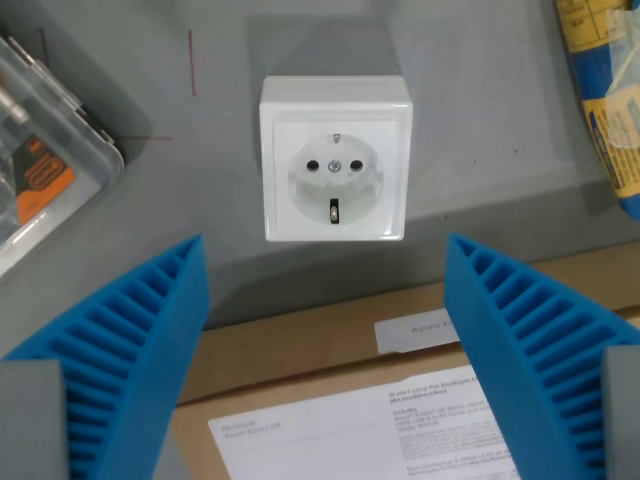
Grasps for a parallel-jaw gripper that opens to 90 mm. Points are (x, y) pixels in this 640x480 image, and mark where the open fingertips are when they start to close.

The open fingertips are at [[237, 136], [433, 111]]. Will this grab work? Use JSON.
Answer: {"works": true}

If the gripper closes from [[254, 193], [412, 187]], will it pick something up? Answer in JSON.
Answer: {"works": true}

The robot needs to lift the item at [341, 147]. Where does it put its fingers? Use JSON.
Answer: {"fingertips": [[243, 154], [424, 153]]}

